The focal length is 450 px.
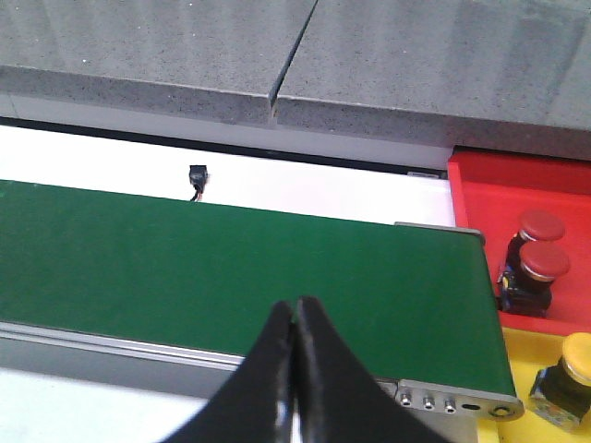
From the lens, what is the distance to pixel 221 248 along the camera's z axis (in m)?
0.383

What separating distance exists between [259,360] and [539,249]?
360mm

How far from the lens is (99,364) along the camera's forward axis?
0.344 meters

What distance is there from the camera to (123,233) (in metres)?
0.393

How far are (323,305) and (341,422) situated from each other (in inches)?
11.12

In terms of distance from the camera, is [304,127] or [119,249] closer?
[119,249]

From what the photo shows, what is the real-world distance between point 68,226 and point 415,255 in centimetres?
29.9

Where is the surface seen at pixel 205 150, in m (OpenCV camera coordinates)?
(-0.116, -0.080, 0.604)

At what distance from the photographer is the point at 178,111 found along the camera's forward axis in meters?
0.563

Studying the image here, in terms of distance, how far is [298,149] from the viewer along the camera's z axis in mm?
589

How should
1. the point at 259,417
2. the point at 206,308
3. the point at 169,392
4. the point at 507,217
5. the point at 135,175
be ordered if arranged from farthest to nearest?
the point at 135,175
the point at 507,217
the point at 169,392
the point at 206,308
the point at 259,417

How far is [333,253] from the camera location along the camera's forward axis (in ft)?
1.252

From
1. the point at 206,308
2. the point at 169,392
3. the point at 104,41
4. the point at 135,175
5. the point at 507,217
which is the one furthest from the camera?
the point at 104,41

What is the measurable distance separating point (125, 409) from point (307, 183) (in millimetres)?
315

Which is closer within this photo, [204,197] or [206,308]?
[206,308]

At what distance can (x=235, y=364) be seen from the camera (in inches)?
12.34

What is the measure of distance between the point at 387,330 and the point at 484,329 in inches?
2.76

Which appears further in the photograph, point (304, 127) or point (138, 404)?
point (304, 127)

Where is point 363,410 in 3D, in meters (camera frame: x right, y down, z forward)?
(0.010, 0.029, 0.068)

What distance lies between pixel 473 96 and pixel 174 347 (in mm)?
432

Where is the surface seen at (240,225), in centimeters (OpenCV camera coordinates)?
(-4.6, 1.3, 40.2)

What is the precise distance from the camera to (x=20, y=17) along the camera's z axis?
68.1 cm

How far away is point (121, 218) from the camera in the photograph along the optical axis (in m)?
0.406
